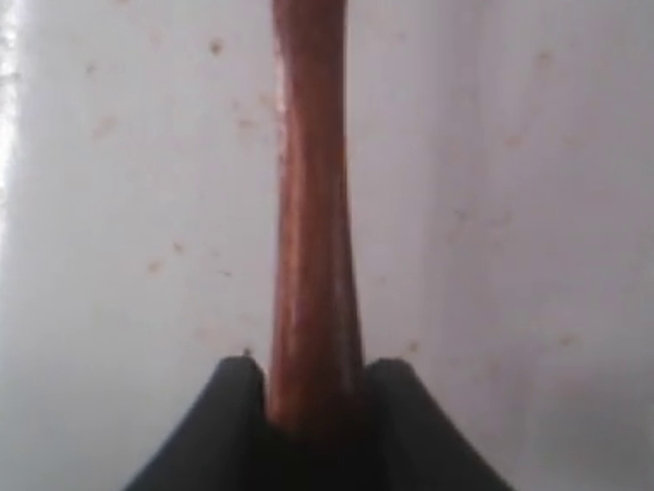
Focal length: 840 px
The estimated distance from pixel 88,14 to the spoon at 311,170 is 6.7 centimetres.
Seen from the camera, the spoon at 311,170 lies at a depth of 10.0 centimetres.
distance from pixel 629,315 to pixel 337,107 is roughly 7.8 centimetres
When pixel 550,320 and pixel 337,107 are compared by camera distance, the farther is pixel 550,320.
The distance from the camera to pixel 88,14 is 14.5 centimetres.
